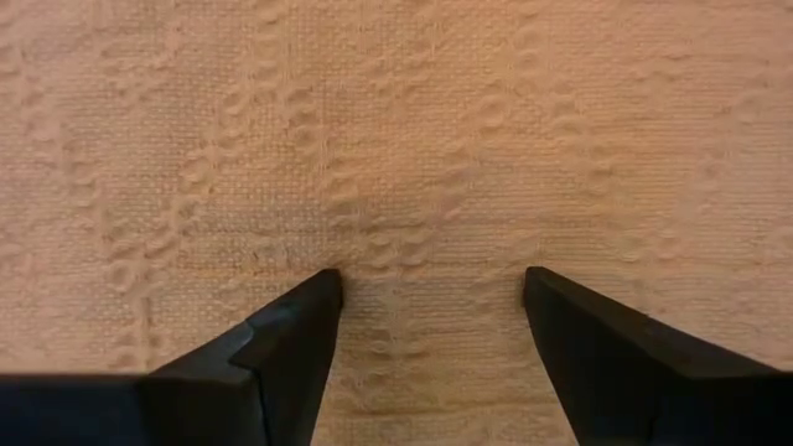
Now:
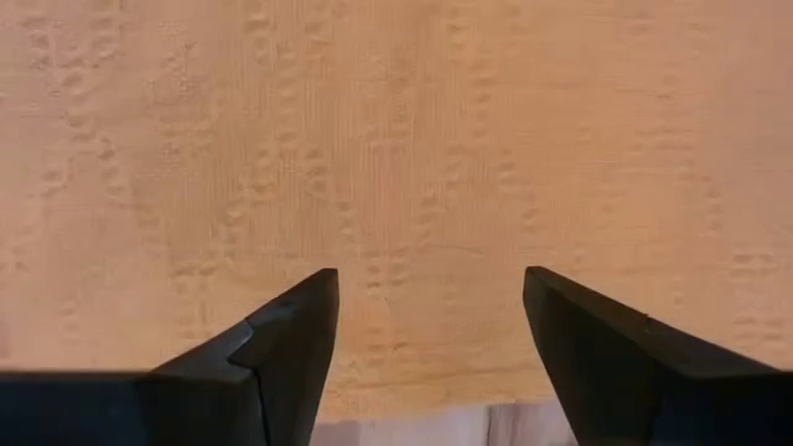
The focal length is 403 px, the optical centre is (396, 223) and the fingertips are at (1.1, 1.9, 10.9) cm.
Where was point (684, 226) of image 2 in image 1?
out of view
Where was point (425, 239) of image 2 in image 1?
[450, 208]
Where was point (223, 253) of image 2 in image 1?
[175, 229]
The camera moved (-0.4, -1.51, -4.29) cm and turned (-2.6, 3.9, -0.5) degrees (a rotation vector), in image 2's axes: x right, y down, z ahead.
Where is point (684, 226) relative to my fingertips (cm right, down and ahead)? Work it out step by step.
In image 1: out of view, so can't triangulate
Estimated depth ≈ 16.5 cm
Right of the camera = (x − centre x) × depth / focal length = (684 − 396) × 16.5 / 403 = 11.8 cm
Down from the camera = (y − centre y) × depth / focal length = (226 − 223) × 16.5 / 403 = 0.1 cm
From the fingertips = (right, down, depth) − fingertips = (11.8, 0.1, 16.5) − (1.1, 1.9, 10.9) = (10.7, -1.8, 5.6) cm
Would closing now pinch that exact spot? no
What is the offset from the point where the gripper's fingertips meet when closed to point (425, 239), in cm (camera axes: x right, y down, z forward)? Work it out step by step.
In image 1: (450, 208)
Lens distortion: small
Without the rotation = (450, 208) rotated by (2.6, -3.9, 0.5) degrees = (423, 190)
Shift in y = 190 − 239 = -49 px
Pixels from centre = 190 − 223 = -33 px
Depth = (focal length × move down − pixels from centre × move ahead) / shift = (403 × (-1.51) − (-33) × (-4.29)) / (-49) = (-608.53 − 141.57) / (-49) = -750.1 / (-49) = 15.3 cm
Right of the camera = (x − centre x) × depth / focal length = (425 − 396) × 15.3 / 403 = 1.1 cm
Down from the camera = (y − centre y) × depth / focal length = (239 − 223) × 15.3 / 403 = 0.6 cm
From the fingertips = (right, down, depth) − fingertips = (1.1, 0.6, 15.3) − (1.1, 1.9, 10.9) = (0.0, -1.3, 4.4) cm
Would closing now pinch that exact spot? no
